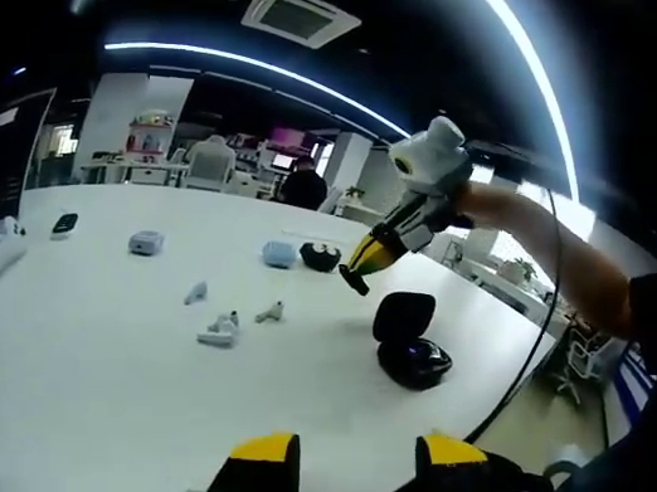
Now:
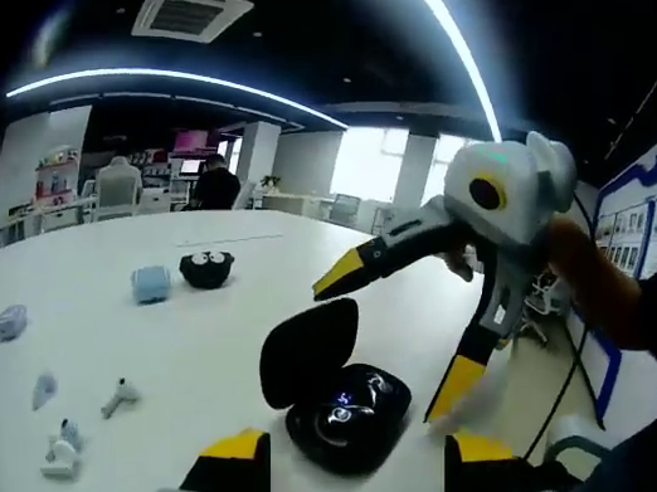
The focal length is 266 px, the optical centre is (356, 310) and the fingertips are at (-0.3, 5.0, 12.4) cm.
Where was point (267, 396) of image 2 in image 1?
[375, 335]
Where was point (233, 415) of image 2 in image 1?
[345, 354]
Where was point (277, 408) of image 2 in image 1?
[381, 345]
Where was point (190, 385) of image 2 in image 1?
[319, 324]
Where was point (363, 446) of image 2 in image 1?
[418, 376]
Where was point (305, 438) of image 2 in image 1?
[386, 362]
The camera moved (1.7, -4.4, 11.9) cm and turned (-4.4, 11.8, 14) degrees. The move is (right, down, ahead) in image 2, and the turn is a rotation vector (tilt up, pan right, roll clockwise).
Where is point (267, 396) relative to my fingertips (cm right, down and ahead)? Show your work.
Same point in image 1: (375, 335)
Lens distortion: too large to triangulate
Estimated depth ≈ 13.6 cm
Right of the camera ≈ -4.9 cm
Down from the camera ≈ 4.8 cm
From the fingertips = (right, down, depth) − fingertips = (-4.9, 4.8, 13.6) − (-0.3, 5.0, 12.4) = (-4.6, -0.2, 1.2) cm
Would the fingertips close on that exact spot? maybe
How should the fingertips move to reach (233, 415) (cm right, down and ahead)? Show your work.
Same point in image 1: (345, 354)
Lens distortion: too large to triangulate
Estimated depth ≈ 14.4 cm
Right of the camera ≈ -7.7 cm
Down from the camera ≈ 6.6 cm
From the fingertips = (right, down, depth) − fingertips = (-7.7, 6.6, 14.4) − (-0.3, 5.0, 12.4) = (-7.4, 1.6, 2.0) cm
Would the fingertips close on that exact spot? no
